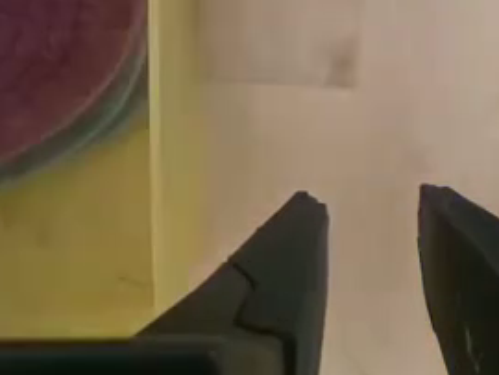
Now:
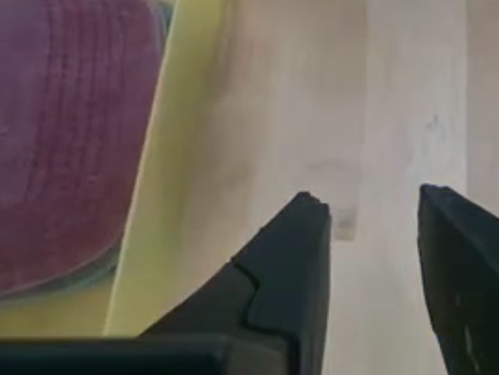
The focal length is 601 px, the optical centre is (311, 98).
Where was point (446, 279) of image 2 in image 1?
on the gripper
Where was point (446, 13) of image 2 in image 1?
out of view
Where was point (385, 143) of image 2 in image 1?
out of view
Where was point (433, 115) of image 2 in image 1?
out of view
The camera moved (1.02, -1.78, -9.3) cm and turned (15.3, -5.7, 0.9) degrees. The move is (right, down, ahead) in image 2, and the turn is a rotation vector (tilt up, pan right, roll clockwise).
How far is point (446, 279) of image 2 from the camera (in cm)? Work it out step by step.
Match in image 1: it moves with the camera, so can't triangulate
Estimated depth ≈ 8.8 cm
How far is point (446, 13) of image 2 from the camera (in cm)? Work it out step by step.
Match in image 1: out of view, so can't triangulate
Estimated depth ≈ 28.6 cm
